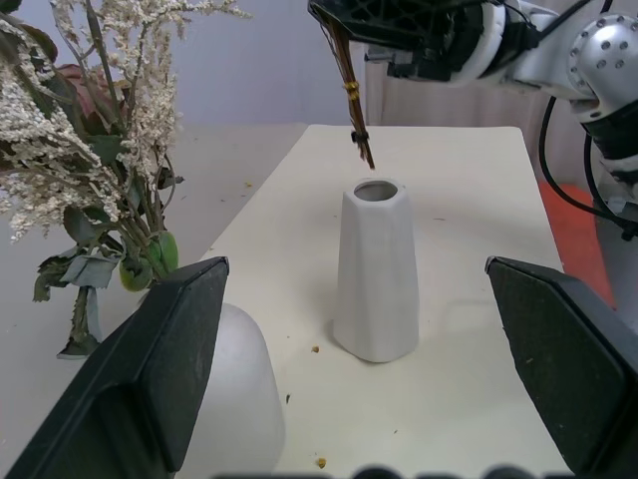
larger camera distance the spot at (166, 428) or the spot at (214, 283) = spot at (214, 283)
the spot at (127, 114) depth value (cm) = 17.1
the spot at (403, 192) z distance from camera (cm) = 25.7
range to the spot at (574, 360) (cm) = 6.8
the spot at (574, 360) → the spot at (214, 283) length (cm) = 7.4
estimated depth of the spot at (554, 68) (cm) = 27.6
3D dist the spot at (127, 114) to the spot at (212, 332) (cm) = 12.8
